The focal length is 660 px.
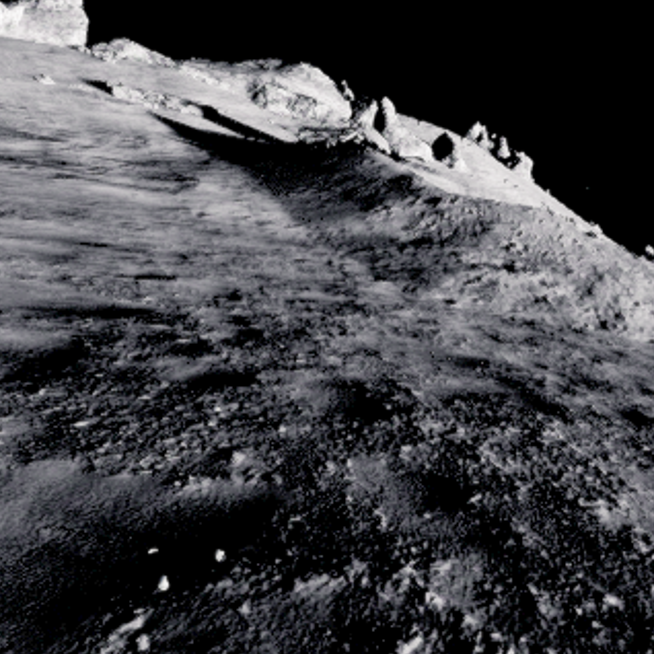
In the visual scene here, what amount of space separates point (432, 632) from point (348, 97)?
5833cm

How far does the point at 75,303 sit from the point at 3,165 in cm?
1210

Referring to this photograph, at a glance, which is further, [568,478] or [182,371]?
[182,371]

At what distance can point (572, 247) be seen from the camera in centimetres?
2121

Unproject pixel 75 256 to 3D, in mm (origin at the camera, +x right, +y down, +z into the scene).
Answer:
(-3248, -988, 8685)

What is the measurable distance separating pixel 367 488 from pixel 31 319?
11.2ft

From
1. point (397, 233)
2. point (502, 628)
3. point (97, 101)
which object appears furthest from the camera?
point (97, 101)

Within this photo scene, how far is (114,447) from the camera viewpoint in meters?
3.40

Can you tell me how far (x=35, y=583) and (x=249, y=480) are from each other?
1136 millimetres

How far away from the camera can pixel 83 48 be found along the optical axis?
146ft

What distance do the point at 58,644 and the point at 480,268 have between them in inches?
597

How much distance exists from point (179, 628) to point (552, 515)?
6.42ft

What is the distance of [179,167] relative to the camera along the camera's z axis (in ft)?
79.7

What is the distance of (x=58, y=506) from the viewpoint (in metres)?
2.74

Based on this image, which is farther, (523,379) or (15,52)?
(15,52)

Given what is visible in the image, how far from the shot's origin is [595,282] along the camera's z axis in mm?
18212

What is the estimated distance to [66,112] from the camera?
29164mm

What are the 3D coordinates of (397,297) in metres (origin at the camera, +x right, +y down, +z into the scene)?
(1.34, -0.63, 12.21)

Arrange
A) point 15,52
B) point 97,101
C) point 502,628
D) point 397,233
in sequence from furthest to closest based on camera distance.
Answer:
point 15,52 > point 97,101 > point 397,233 > point 502,628

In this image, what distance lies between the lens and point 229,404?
4353mm

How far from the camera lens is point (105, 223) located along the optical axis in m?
12.0

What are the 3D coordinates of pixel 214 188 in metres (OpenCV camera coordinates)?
(-3.64, -4.67, 21.32)

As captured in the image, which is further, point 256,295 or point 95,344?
point 256,295
